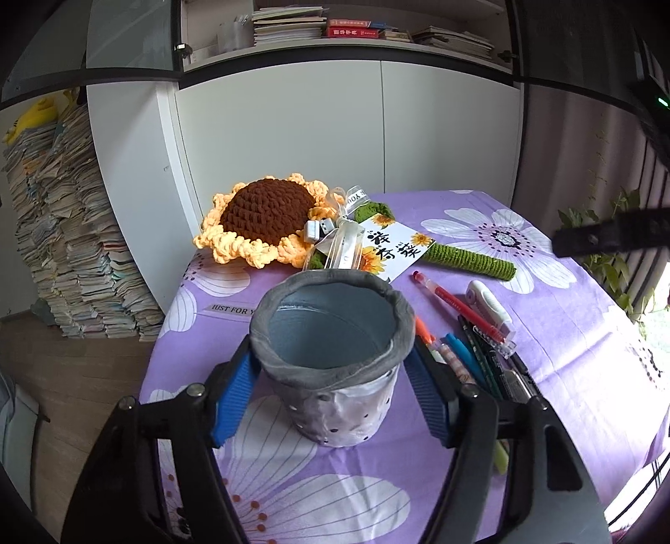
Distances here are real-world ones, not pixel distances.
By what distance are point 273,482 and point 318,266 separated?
7.57 inches

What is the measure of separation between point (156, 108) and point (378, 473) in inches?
28.17

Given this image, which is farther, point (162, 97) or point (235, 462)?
point (162, 97)

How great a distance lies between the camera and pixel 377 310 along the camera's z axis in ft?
0.381

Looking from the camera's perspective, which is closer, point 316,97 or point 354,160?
point 316,97

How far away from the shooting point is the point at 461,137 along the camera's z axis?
626 mm

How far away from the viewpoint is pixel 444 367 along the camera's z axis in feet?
0.287

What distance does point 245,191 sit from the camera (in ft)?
1.010

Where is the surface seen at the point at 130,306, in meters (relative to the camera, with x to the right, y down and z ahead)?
(-0.804, 0.129, 0.757)

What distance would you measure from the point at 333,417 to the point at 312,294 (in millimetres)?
59

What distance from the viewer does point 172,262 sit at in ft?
2.050

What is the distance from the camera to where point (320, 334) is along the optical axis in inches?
5.31

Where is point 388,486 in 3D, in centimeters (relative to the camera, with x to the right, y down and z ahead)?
(3.3, 13.4, 11.7)

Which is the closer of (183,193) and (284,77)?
(284,77)

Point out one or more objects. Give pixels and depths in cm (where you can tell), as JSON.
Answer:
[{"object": "green stem", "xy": [469, 260], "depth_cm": 26.9}, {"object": "grey-rimmed white pen holder", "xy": [335, 377], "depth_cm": 8.4}, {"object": "purple flowered tablecloth", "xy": [565, 335]}, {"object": "crochet sunflower", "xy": [268, 218], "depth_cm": 29.2}, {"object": "white correction tape", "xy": [490, 306], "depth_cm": 20.3}, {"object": "red pen", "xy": [457, 306], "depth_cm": 22.3}]

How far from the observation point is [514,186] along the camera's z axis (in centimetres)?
78.7

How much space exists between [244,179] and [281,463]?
2.074 feet

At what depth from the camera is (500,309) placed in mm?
196
